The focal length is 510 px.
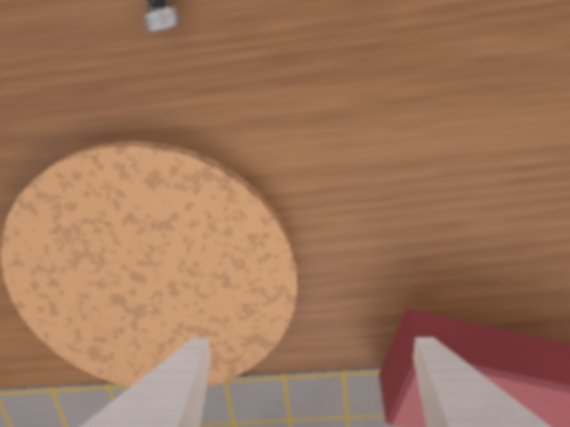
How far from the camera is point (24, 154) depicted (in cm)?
14.9

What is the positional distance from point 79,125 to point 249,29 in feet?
0.181

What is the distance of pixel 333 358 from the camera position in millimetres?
181

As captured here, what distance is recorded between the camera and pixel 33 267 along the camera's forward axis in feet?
0.532

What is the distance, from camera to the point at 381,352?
0.587 ft

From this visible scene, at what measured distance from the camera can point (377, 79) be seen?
133 mm

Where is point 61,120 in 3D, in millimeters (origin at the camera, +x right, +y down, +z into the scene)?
(-62, -26, 144)

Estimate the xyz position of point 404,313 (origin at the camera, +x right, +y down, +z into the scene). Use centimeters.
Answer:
(3.8, 3.2, 16.6)

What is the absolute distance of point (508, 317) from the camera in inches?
6.65

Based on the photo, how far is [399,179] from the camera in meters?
0.147

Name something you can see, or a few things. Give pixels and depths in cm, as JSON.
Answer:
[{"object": "block", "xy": [513, 365], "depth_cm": 15.4}, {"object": "coaster", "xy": [149, 261], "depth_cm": 15.9}]

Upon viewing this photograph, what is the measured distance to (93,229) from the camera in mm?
154
